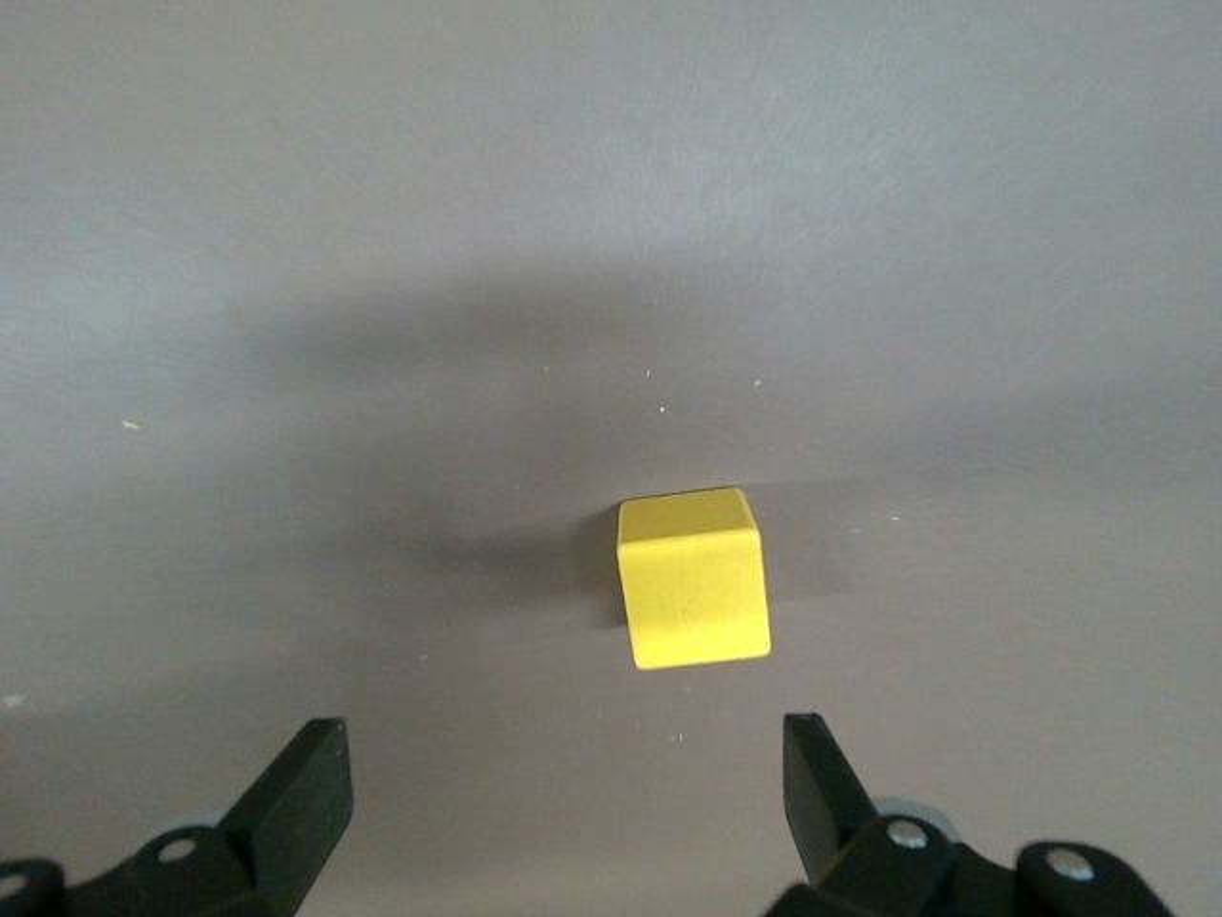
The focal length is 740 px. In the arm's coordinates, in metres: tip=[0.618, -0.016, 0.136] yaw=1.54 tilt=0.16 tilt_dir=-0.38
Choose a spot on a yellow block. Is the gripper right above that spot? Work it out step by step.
Yellow block: at (690, 549)
Spot straight below the gripper: (604, 516)
Offset right in the image ≈ 0.032 m
Offset up in the image ≈ 0.004 m
Image right, in the arm's axes = (cos(yaw), sin(yaw)) = (cos(1.54), sin(1.54)) = (0.031, 1.000)
Image up, in the arm's axes = (-sin(yaw), cos(yaw)) = (-1.000, 0.031)
Move = offset right × image right + offset up × image up = 0.032 × (0.031, 1.000) + 0.004 × (-1.000, 0.031) = (-0.003, 0.032) m
New position = tip + move = (0.618, -0.016) + (-0.003, 0.032) = (0.615, 0.016) m
Length of the move = √((-0.003)² + 0.032²) = 0.032 m
Lined up (within 0.02 m)? 0.032 ≥ 0.02, so no
